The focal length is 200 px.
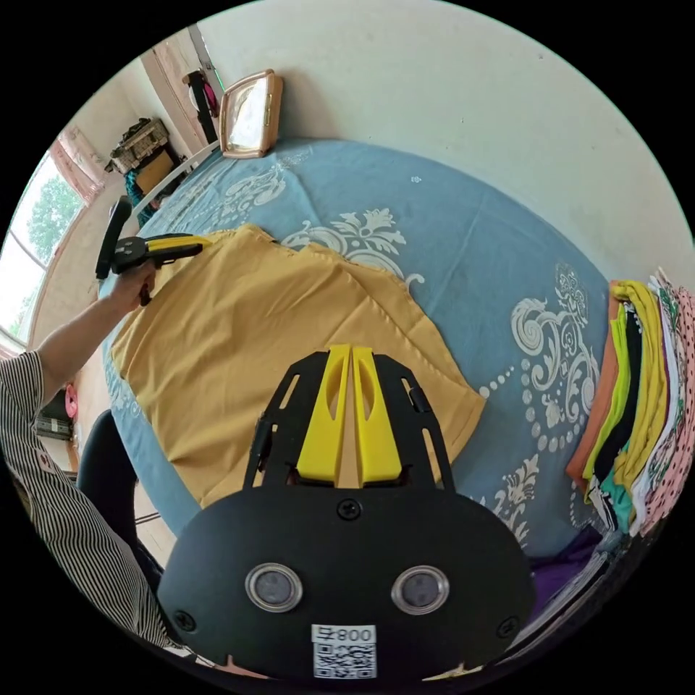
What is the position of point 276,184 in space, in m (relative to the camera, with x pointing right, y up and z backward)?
(-0.239, 0.541, -0.486)

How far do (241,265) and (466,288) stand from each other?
0.438 meters

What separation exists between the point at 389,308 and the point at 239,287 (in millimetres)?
271

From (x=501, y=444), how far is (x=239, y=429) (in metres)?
0.424

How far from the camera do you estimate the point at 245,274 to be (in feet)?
1.146

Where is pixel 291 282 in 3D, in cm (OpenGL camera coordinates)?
(-9.9, 11.9, -31.5)

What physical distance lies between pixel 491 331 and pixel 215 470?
541 millimetres

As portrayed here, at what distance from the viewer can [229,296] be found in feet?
1.071

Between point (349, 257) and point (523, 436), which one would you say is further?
point (349, 257)

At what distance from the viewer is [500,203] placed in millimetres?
364

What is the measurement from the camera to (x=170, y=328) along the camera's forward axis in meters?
0.345

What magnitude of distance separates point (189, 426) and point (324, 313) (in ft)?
1.101

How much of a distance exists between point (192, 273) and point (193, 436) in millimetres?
359

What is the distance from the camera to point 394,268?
350 mm

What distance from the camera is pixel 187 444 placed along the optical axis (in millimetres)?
285

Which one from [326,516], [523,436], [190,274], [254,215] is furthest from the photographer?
[254,215]

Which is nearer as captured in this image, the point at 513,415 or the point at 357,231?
the point at 513,415

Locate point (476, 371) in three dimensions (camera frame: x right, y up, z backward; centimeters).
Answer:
(19.7, -2.5, -28.7)

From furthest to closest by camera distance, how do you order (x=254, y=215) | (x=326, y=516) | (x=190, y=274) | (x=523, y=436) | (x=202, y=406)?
(x=254, y=215), (x=190, y=274), (x=202, y=406), (x=523, y=436), (x=326, y=516)

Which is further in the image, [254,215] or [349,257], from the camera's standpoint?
[254,215]

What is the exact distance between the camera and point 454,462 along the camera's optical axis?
24.2cm

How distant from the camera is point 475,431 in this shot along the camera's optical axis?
26.3 centimetres

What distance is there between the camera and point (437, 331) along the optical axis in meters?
0.308
